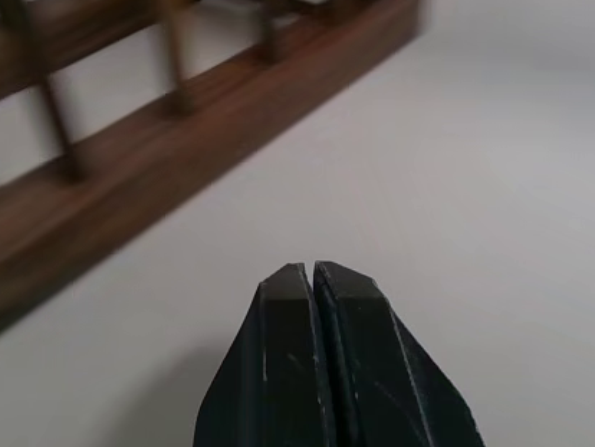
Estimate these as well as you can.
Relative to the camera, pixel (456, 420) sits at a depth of 0.065 meters.
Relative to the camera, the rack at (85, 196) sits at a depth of 0.135 meters.
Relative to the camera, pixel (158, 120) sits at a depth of 0.158 meters.
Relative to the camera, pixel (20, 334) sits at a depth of 0.130 meters.
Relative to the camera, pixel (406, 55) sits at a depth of 0.226 meters.
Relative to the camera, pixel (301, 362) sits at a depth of 0.069 meters.
